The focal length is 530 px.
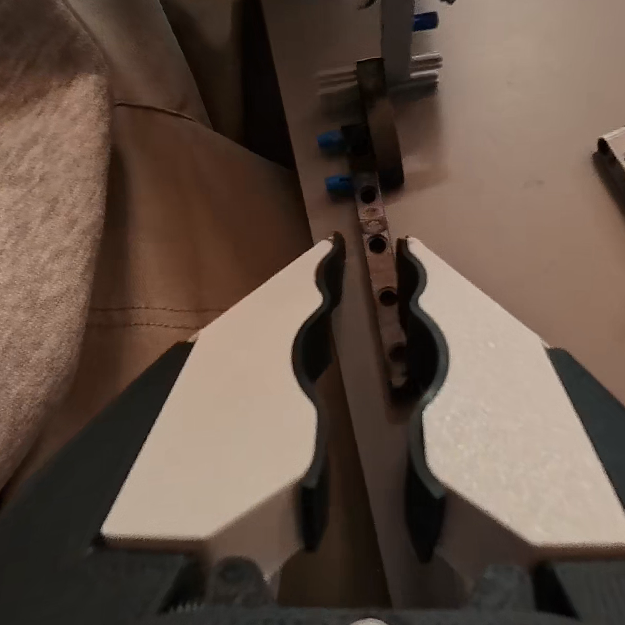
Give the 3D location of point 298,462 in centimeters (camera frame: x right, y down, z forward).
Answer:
(-0.1, 2.0, 7.4)

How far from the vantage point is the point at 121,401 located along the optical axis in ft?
0.29

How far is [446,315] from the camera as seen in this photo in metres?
0.10

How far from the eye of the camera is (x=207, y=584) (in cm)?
6.7

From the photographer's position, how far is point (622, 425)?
0.07m

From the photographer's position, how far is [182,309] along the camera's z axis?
18.9 cm

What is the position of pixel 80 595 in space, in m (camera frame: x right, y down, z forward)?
(-0.024, 0.031, 0.063)

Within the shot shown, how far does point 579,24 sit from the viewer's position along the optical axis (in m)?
0.16

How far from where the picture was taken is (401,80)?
0.16 meters

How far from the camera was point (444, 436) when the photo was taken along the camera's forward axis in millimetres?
76

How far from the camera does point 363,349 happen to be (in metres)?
0.15
